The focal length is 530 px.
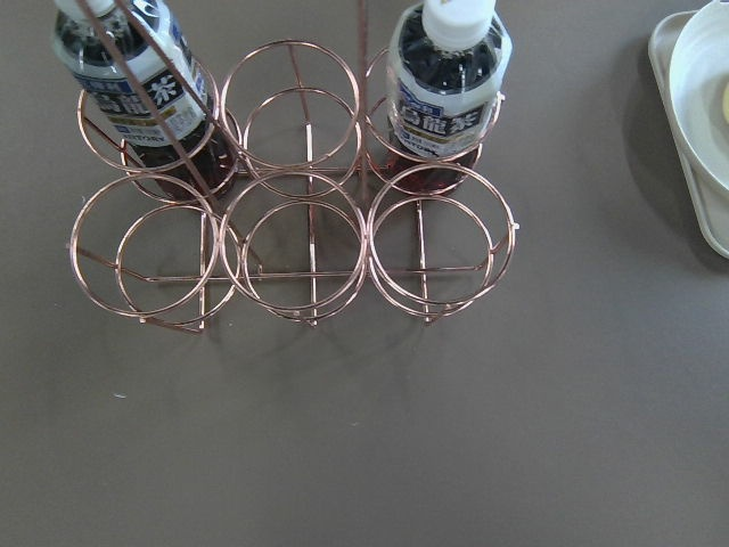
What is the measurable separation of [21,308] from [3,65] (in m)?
0.217

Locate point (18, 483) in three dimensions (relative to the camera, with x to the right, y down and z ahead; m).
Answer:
(-0.260, 0.156, 0.396)

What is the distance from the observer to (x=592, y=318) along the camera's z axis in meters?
0.417

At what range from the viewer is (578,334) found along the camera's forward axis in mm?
415

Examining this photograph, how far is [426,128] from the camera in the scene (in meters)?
0.291

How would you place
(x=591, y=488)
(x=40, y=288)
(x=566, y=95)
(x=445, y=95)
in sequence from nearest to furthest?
1. (x=445, y=95)
2. (x=591, y=488)
3. (x=40, y=288)
4. (x=566, y=95)

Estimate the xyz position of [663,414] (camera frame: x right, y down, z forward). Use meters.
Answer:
(0.228, 0.105, 0.404)

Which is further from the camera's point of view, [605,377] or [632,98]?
[632,98]

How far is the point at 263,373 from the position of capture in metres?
0.411

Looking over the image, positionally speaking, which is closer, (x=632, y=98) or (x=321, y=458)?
(x=321, y=458)

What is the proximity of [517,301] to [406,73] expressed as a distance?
0.223 metres

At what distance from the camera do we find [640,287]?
42.1cm

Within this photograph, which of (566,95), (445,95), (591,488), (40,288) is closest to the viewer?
(445,95)

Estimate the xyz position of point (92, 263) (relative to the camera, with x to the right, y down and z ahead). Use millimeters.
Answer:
(-220, -10, 427)

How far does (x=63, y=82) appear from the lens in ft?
1.497

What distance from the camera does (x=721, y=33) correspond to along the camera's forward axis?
1.453 ft

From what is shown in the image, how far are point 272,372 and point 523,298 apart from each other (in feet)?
0.674

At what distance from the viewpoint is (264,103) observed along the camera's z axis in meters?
0.431

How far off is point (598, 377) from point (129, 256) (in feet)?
1.257

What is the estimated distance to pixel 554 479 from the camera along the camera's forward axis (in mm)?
395

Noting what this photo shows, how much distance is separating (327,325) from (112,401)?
0.175 meters

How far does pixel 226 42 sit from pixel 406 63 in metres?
0.268

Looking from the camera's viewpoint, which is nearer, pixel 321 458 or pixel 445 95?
pixel 445 95
